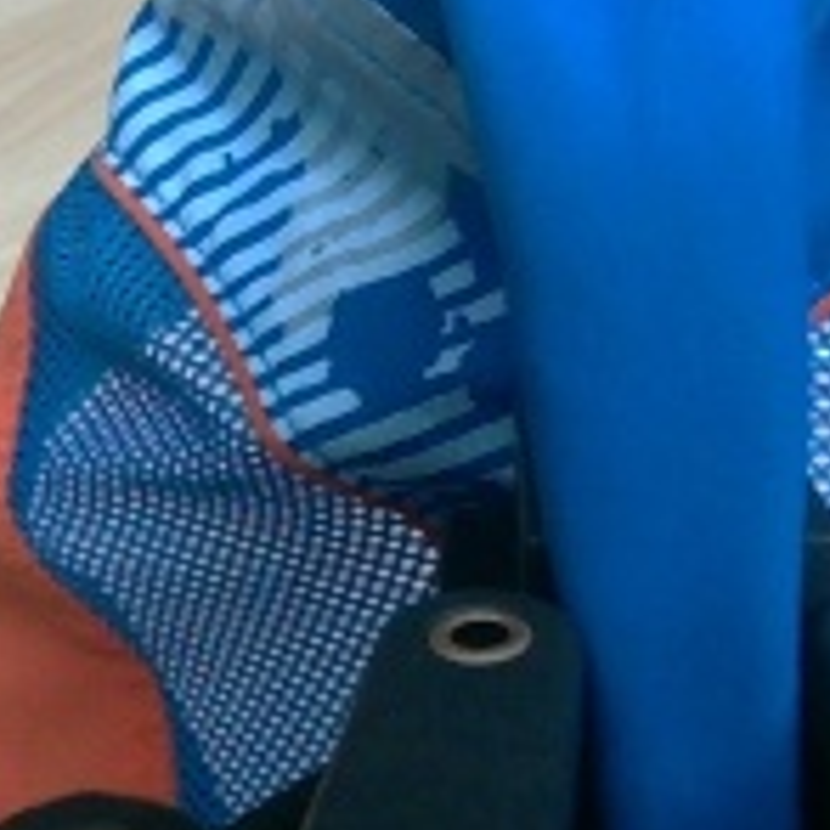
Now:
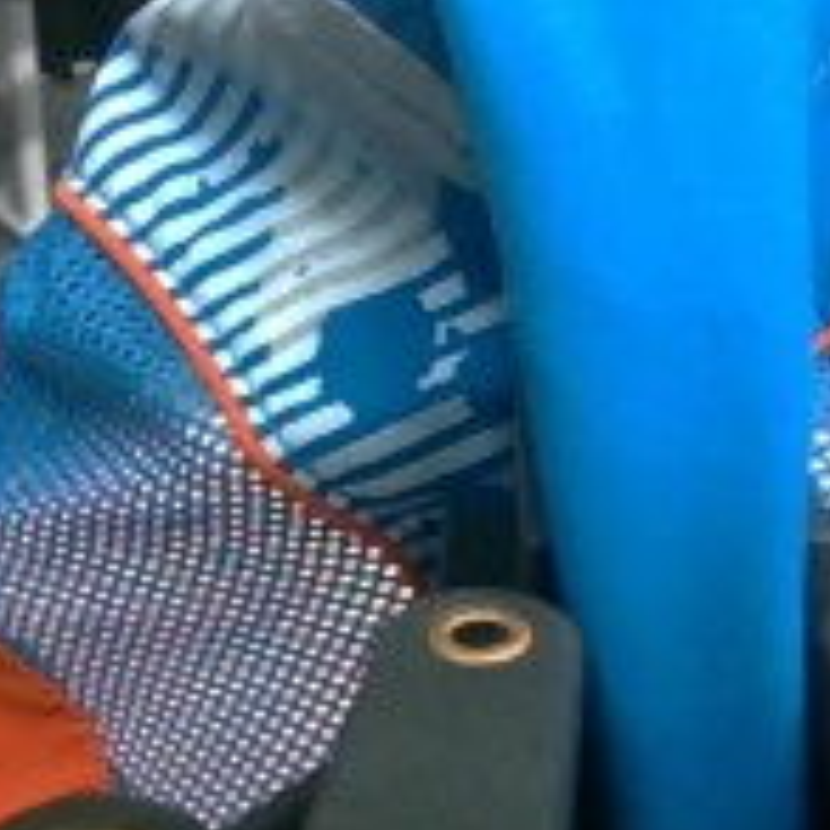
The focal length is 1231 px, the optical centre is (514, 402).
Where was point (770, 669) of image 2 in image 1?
moved
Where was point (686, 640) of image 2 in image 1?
moved
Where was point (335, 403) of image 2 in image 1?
moved
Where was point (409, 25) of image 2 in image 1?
moved
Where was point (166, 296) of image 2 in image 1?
moved
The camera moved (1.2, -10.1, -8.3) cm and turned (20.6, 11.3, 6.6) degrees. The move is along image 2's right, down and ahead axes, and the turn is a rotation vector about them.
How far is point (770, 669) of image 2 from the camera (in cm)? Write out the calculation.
Match in image 1: it moved, so can't triangulate
Depth by eye ≈ 7.8 cm
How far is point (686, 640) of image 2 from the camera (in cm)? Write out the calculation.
Match in image 1: it moved, so can't triangulate
Depth by eye ≈ 7.9 cm
